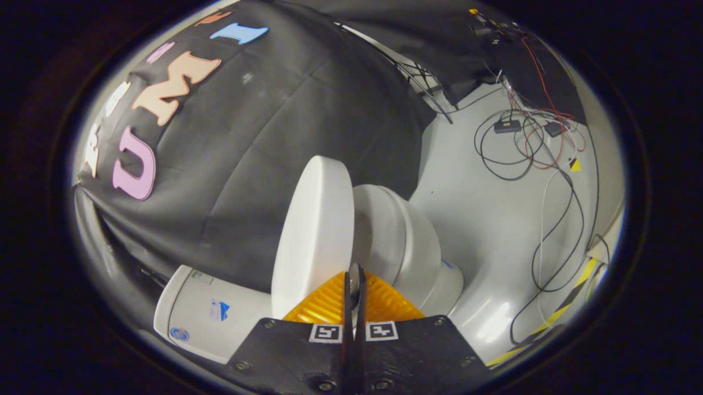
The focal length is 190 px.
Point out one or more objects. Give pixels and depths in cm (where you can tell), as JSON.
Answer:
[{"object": "black cloth wall", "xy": [256, 147], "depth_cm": 58.6}, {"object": "pale grey floor", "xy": [493, 217], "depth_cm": 47.6}, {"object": "tank", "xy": [210, 315]}]

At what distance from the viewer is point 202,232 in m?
0.573

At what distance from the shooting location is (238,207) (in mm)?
612

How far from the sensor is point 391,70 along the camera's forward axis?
71.3cm

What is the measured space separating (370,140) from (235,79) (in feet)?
2.063

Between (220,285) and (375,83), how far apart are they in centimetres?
100.4

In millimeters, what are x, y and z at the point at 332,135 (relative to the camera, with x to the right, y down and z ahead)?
(-70, -261, 655)

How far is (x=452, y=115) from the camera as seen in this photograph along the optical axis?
0.843 m

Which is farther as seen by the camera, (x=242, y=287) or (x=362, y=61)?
(x=362, y=61)

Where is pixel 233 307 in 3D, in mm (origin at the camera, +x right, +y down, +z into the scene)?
(-302, 317, 328)

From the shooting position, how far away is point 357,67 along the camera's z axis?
61.7cm

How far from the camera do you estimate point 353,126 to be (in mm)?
674

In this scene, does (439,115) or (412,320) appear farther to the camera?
(439,115)

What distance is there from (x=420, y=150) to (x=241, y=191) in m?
0.847

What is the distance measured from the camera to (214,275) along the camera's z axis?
61.1cm

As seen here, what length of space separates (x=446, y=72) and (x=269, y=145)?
0.976 meters

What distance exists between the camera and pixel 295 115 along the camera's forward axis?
594 mm

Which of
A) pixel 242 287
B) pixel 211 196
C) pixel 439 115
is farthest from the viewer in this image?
pixel 439 115
